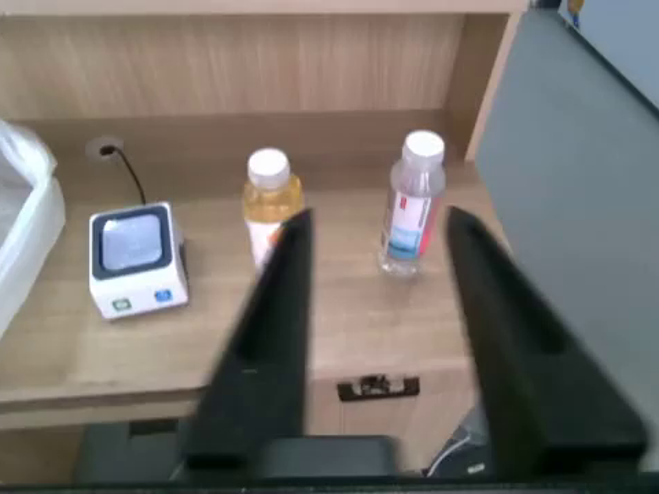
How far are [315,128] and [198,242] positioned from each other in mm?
290

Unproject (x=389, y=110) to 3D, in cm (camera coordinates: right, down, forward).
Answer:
(10.3, -23.6, 76.6)

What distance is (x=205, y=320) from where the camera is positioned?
0.525m

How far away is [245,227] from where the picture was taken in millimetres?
618

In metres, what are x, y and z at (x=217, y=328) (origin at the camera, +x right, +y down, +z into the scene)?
(-0.129, 0.094, 0.519)

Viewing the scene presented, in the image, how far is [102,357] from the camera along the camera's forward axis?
0.490m

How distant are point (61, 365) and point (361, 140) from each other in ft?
1.701

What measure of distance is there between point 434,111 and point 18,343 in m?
0.678

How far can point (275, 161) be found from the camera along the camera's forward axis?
1.399 feet

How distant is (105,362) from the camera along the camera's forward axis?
1.595ft

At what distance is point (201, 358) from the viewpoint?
0.495 m

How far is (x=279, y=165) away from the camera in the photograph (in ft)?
1.391

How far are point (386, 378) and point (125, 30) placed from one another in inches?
22.92

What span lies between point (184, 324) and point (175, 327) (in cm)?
1.1

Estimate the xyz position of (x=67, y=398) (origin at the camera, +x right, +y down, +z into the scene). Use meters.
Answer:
(-0.273, 0.159, 0.471)

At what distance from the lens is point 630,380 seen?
1.295 meters

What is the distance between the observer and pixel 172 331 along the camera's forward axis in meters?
0.514
